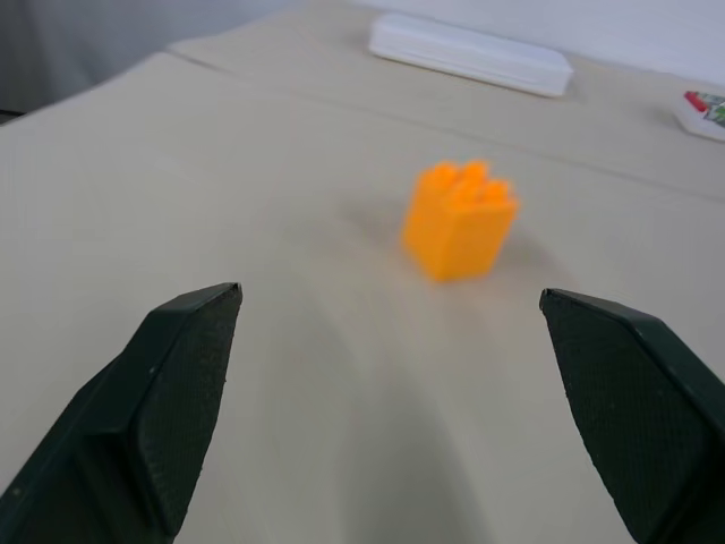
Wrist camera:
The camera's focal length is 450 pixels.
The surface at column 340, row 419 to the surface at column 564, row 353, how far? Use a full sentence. Measured point to point, the surface at column 340, row 419 and the surface at column 564, row 353 are 2.7 in apart.
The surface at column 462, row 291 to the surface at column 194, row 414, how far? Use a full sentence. Measured point to point, the surface at column 462, row 291 and the surface at column 194, row 414 are 5.2 in apart.
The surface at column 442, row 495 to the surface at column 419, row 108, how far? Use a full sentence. Measured point to point, the surface at column 442, row 495 and the surface at column 419, row 108 are 11.7 in apart.
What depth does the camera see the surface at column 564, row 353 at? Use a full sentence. In camera coordinates, the surface at column 564, row 353 has a depth of 3.6 in.
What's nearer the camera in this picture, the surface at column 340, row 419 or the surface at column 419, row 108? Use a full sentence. Depth-wise, of the surface at column 340, row 419 and the surface at column 419, row 108, the nearer is the surface at column 340, row 419.
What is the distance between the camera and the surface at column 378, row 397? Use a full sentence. The surface at column 378, row 397 sits 5.6 in from the camera.
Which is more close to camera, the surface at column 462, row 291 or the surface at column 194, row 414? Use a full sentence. Between the surface at column 462, row 291 and the surface at column 194, row 414, the one closer to the camera is the surface at column 194, row 414.
